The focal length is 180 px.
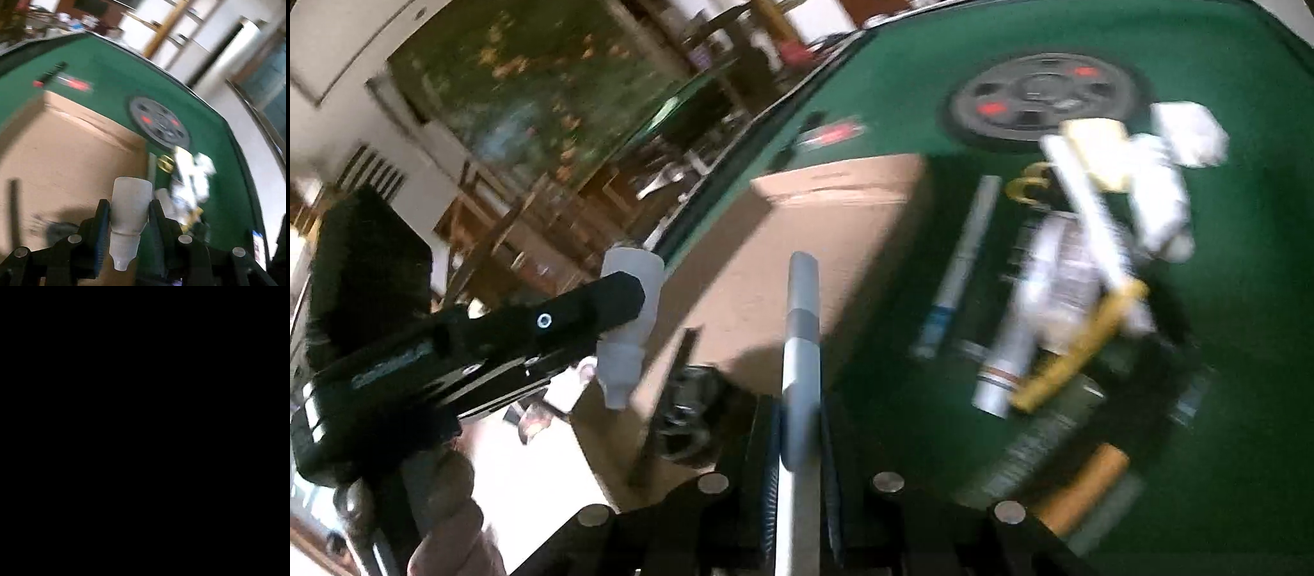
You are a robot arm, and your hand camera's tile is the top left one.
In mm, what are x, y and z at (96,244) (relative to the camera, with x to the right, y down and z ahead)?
(-20, 45, 68)

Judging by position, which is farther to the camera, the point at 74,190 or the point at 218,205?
the point at 218,205

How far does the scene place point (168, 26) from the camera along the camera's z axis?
2.03 m

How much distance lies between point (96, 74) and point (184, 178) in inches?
14.45

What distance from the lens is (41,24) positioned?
1.42m

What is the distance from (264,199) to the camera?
1059 millimetres

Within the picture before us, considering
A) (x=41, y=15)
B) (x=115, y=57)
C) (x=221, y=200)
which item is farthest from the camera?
(x=41, y=15)

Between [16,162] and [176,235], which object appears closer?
[176,235]

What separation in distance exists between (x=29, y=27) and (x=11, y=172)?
1773mm

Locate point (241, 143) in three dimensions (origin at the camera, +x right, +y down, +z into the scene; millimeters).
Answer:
(952, -16, 1558)

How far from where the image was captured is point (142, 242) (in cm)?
23.5

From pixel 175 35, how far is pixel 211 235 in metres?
2.48

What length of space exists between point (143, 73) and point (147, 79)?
1.53 inches

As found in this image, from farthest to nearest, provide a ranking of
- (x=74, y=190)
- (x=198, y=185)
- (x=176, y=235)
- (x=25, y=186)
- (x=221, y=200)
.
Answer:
(x=221, y=200) → (x=198, y=185) → (x=74, y=190) → (x=25, y=186) → (x=176, y=235)

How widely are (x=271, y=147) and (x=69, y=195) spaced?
5.005ft

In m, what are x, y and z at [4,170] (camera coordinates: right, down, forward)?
(-0.177, 0.032, 0.180)

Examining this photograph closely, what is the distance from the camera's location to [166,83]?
75.7 cm

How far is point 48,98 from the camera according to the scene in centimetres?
28.2

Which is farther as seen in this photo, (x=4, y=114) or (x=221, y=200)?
(x=221, y=200)

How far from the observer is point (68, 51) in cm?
49.7

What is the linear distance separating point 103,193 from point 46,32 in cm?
191.6

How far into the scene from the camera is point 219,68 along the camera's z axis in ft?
6.46

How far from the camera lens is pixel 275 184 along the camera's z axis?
103.1cm
